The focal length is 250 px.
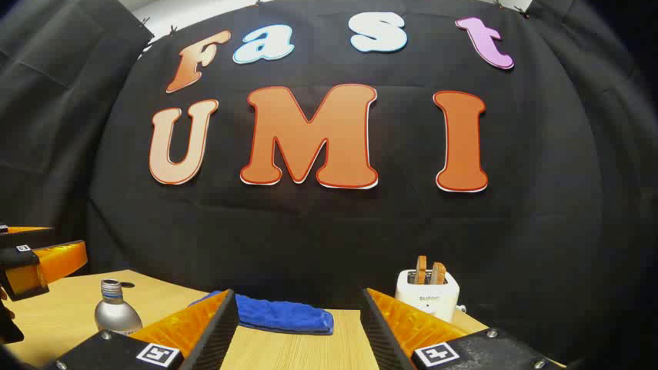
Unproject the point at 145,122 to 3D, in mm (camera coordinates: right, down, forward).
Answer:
(-702, -283, 733)

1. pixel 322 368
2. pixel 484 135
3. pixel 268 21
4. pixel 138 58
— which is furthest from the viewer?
pixel 138 58

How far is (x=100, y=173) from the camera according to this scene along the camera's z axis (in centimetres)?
70.3

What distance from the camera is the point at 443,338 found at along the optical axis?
8.2cm

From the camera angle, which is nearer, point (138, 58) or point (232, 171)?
point (232, 171)

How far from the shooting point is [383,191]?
1.934 ft

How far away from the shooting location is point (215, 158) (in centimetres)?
66.6

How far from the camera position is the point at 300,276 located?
2.011ft

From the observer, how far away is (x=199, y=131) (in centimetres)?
68.6

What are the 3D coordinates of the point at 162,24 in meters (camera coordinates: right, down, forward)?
(-1.088, -1.290, 1.041)

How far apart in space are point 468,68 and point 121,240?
1.365 meters

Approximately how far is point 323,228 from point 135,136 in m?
0.816

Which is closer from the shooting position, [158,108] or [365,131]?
[365,131]

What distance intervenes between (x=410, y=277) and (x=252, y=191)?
1.538 ft

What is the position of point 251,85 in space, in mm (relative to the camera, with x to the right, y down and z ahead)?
(-241, -368, 703)

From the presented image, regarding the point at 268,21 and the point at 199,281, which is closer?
the point at 199,281

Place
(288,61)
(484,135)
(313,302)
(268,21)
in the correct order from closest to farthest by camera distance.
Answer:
(484,135) < (313,302) < (288,61) < (268,21)

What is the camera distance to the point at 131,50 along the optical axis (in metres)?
0.852

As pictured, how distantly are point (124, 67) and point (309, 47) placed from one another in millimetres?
1013

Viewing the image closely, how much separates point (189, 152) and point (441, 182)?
72.8cm

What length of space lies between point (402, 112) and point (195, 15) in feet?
4.738

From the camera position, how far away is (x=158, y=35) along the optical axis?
1.004 meters

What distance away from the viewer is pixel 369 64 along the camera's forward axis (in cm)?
64.9
